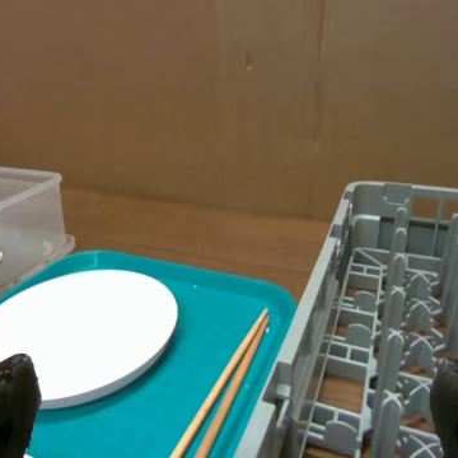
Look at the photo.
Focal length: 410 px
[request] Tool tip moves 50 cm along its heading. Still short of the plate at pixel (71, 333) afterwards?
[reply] No.
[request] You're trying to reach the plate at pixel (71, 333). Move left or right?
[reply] Left.
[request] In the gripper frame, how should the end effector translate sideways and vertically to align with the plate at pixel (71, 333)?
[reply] 15.6 cm to the left / 18.6 cm down.
